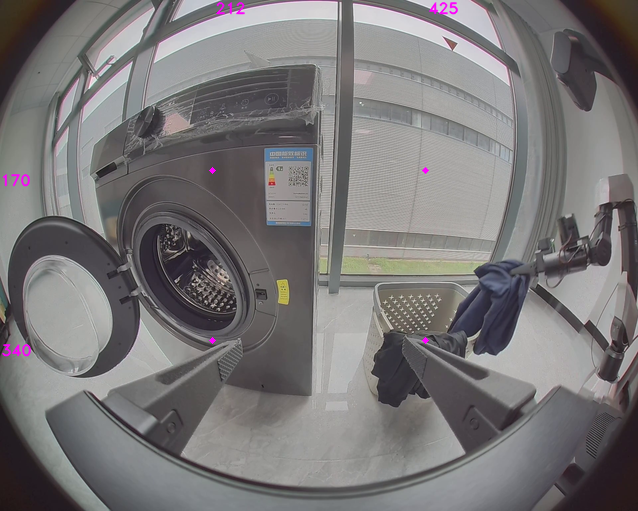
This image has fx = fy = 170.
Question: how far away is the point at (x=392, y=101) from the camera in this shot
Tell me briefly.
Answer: Close to 73.1 cm.

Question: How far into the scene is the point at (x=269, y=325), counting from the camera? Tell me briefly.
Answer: Around 34.4 cm.

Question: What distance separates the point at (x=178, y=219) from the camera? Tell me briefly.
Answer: The point at (x=178, y=219) sits about 25.3 cm away.

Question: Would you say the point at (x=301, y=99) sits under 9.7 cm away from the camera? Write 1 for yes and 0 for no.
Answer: 0

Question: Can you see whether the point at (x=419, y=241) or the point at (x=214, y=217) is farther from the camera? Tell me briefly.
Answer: I'd go with the point at (x=419, y=241).

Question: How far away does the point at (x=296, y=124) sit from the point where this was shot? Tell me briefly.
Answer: Approximately 18.8 cm.

